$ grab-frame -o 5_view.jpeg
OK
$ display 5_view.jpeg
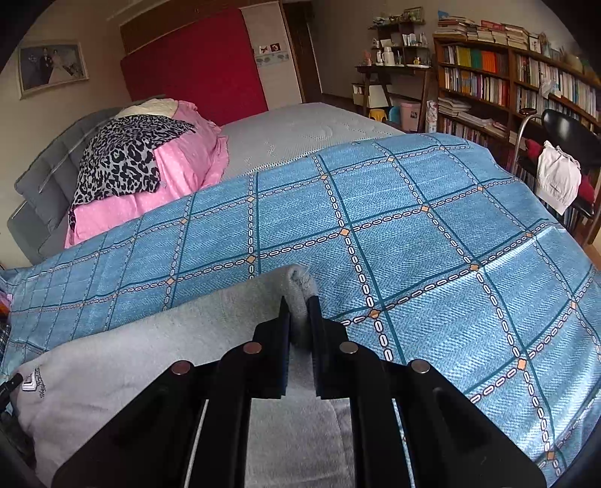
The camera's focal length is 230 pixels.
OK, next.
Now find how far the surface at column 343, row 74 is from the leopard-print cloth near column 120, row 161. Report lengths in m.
about 3.99 m
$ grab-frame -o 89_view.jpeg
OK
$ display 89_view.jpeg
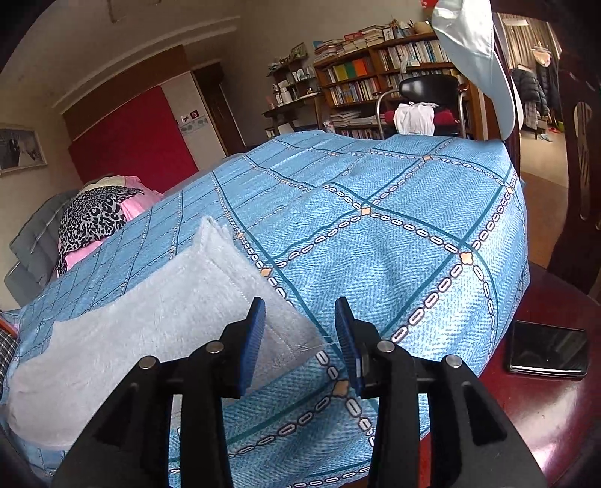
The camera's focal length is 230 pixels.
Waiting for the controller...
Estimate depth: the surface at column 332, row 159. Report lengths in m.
about 0.46 m
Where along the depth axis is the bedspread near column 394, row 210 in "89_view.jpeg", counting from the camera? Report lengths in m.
about 0.23 m
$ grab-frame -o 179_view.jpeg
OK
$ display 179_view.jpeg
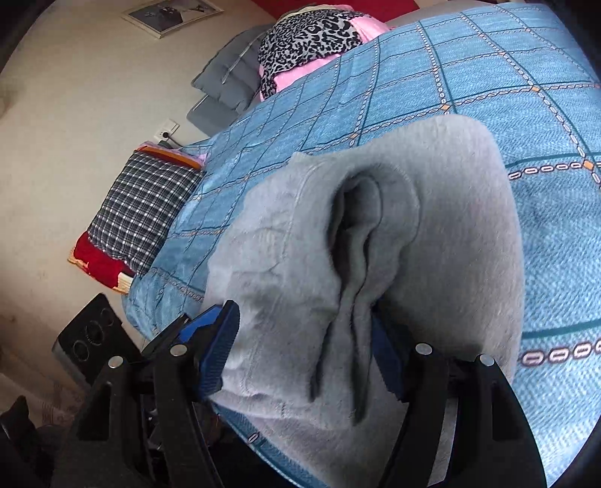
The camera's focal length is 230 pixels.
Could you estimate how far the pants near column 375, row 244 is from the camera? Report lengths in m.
about 0.12 m
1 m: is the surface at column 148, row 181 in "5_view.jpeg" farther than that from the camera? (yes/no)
no
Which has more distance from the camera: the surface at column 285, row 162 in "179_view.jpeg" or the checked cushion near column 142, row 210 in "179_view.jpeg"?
the checked cushion near column 142, row 210 in "179_view.jpeg"
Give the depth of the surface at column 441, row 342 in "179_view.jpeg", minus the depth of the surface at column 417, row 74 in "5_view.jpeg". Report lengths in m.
-1.44 m
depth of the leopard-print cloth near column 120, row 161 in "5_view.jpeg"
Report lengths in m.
about 0.65 m
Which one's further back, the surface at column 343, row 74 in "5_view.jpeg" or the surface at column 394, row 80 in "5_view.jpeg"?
the surface at column 343, row 74 in "5_view.jpeg"
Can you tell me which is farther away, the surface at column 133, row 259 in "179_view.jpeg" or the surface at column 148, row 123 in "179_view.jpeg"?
the surface at column 148, row 123 in "179_view.jpeg"
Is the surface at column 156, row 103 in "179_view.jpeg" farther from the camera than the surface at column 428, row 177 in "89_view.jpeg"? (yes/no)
yes
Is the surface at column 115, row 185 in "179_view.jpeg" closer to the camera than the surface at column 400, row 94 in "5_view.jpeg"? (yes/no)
yes
